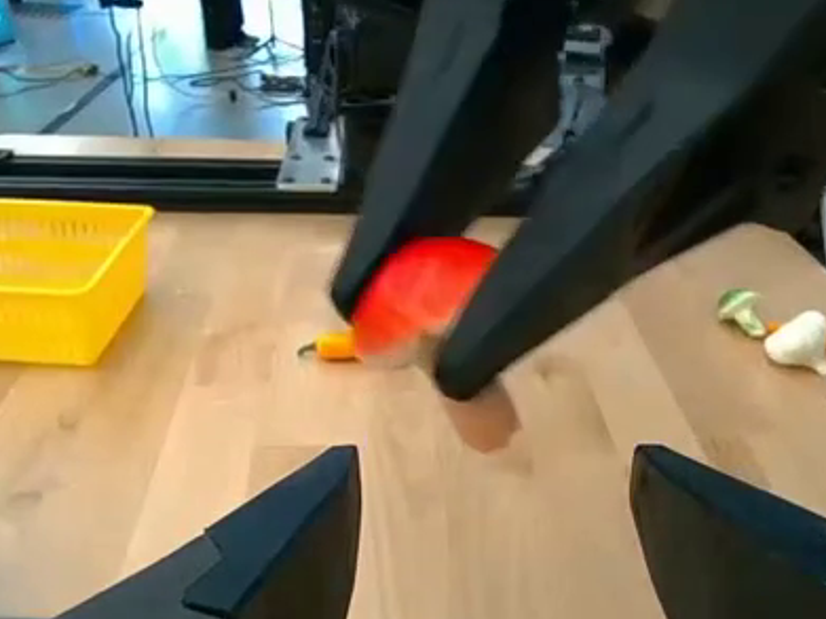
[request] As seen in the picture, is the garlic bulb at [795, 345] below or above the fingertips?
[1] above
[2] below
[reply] 1
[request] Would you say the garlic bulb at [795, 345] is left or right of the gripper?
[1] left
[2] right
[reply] 2
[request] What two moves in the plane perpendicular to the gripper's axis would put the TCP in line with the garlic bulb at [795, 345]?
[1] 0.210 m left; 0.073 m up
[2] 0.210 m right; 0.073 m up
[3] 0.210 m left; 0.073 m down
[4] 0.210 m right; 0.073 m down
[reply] 4
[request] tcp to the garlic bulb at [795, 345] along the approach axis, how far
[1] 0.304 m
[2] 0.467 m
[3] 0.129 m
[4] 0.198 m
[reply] 1
